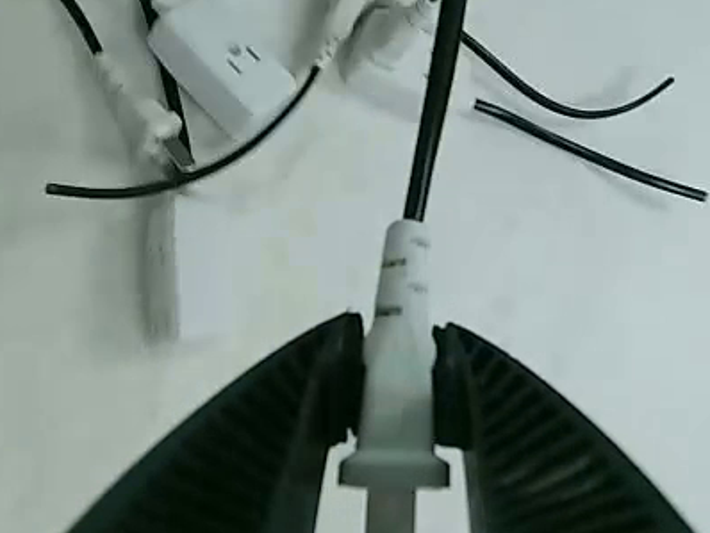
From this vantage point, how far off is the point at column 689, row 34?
Seen from the camera, the point at column 689, row 34 lies at a depth of 429 millimetres.
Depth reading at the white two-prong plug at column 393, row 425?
The white two-prong plug at column 393, row 425 is at a depth of 122 millimetres.
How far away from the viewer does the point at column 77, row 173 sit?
In camera coordinates, the point at column 77, row 173 has a depth of 297 millimetres.
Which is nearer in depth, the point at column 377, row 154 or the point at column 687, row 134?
Between the point at column 377, row 154 and the point at column 687, row 134, the one that comes first in depth is the point at column 377, row 154.
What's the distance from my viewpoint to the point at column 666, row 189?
In this image, the depth of the point at column 666, row 189 is roughly 386 millimetres.
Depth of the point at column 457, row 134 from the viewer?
Along the camera's viewing axis, the point at column 457, row 134 is 360 millimetres out.
